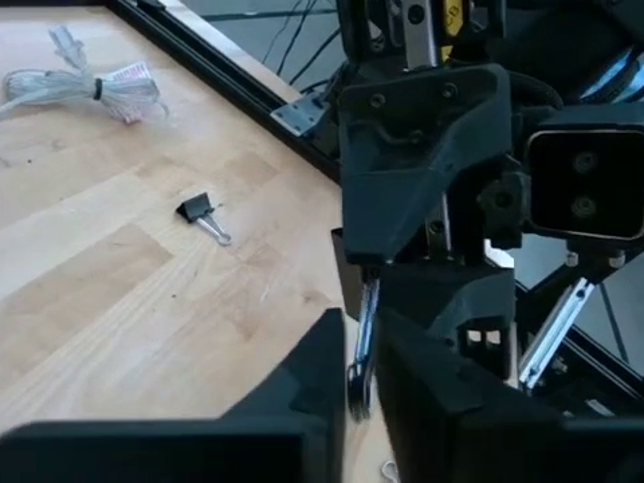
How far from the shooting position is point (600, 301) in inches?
130.62

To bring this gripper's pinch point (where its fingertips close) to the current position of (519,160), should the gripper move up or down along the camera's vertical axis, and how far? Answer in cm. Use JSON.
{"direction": "up", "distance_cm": 5.3}

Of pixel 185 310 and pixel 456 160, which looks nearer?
pixel 456 160

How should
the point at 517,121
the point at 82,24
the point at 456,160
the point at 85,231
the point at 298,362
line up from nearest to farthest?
the point at 298,362 < the point at 456,160 < the point at 517,121 < the point at 85,231 < the point at 82,24

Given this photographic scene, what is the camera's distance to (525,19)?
0.681ft

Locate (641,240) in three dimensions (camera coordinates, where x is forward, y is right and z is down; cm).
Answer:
(16.3, 11.9, 0.0)

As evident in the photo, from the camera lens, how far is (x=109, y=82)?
424 millimetres

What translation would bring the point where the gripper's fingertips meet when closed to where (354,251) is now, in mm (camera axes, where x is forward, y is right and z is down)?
(5, 1, -18)

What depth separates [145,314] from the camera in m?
0.314

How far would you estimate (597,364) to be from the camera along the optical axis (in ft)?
1.971

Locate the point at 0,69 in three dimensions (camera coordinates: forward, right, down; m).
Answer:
(0.404, -0.306, -0.164)

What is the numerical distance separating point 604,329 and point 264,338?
132.09 inches

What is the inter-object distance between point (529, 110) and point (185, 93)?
469 millimetres

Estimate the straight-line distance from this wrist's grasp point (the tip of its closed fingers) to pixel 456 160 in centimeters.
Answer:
6.7

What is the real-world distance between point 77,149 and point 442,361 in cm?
40.9

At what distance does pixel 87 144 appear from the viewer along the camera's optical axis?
15.69 inches

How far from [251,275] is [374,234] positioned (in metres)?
0.292

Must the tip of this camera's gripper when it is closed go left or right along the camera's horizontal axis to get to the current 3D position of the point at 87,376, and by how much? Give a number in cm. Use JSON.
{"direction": "left", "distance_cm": 15.4}

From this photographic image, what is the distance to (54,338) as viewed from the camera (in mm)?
269

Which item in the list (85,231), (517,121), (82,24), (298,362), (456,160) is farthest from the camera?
(82,24)

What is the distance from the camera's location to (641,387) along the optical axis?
62.1 cm

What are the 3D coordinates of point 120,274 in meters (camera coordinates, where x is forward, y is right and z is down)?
(0.325, -0.153, 0.025)

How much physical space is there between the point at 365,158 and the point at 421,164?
0.79 inches

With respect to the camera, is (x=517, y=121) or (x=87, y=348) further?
(x=87, y=348)

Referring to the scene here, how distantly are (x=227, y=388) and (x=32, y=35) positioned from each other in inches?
17.37

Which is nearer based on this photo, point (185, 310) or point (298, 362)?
point (298, 362)

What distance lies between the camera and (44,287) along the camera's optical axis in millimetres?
287
